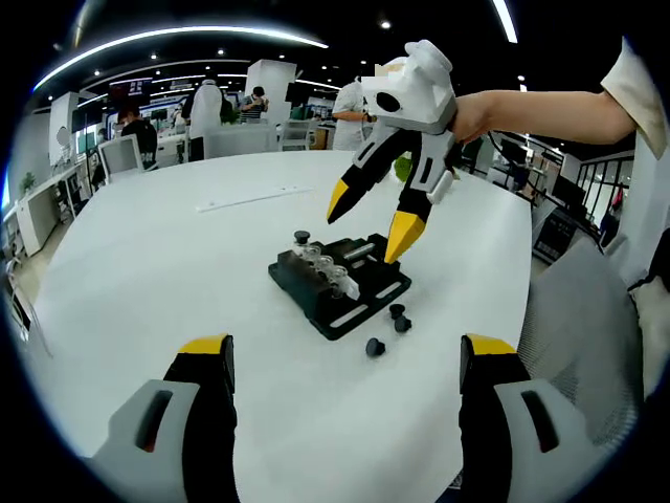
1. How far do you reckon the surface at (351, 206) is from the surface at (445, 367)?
Going straight from the surface at (351, 206) to the surface at (445, 367) covers 19.9 centimetres.
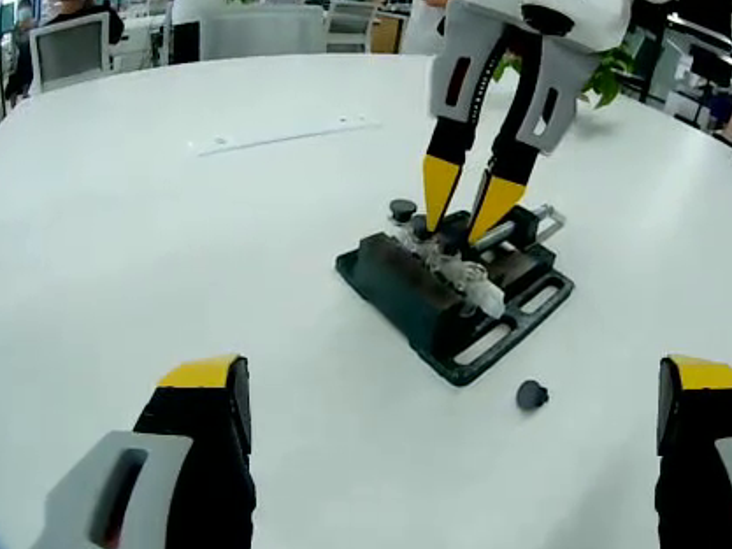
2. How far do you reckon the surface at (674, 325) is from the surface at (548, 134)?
Going straight from the surface at (674, 325) to the surface at (548, 134) covers 23.0 centimetres.
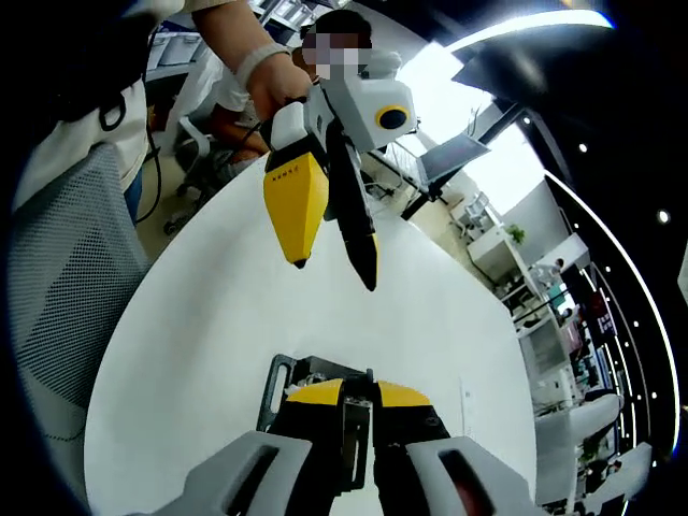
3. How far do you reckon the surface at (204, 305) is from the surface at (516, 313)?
Going straight from the surface at (204, 305) to the surface at (516, 313) covers 462.7 centimetres.
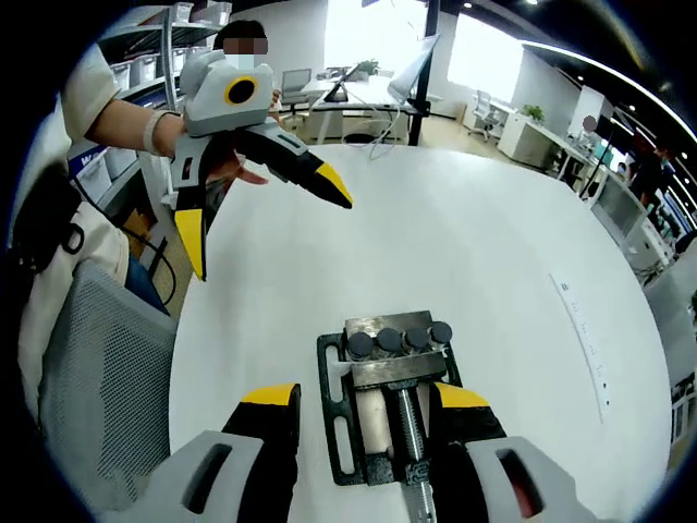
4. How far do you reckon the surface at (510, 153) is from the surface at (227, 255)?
Going straight from the surface at (510, 153) to the surface at (227, 255) covers 416.5 centimetres.
